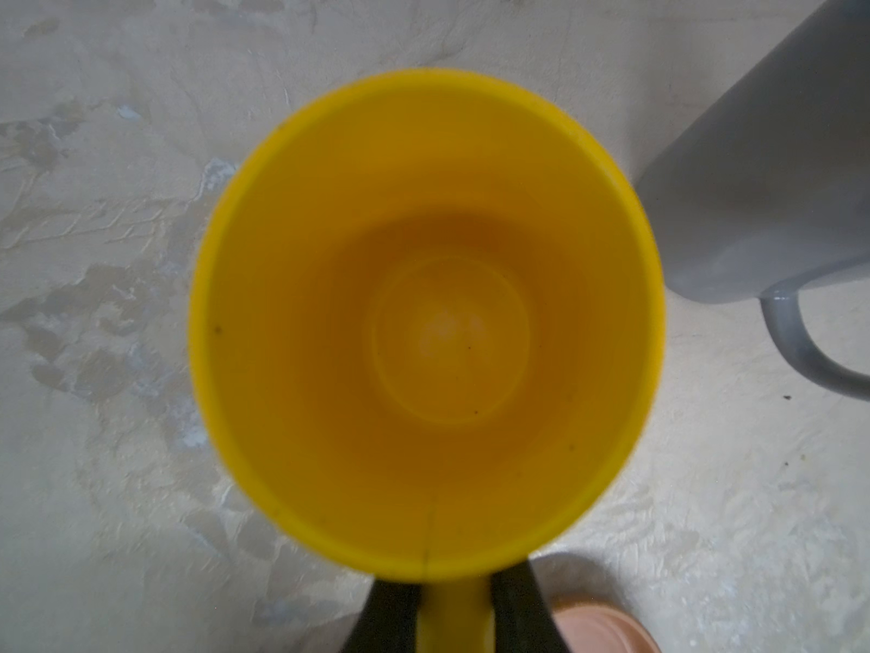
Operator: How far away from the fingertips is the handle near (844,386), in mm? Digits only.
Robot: 137
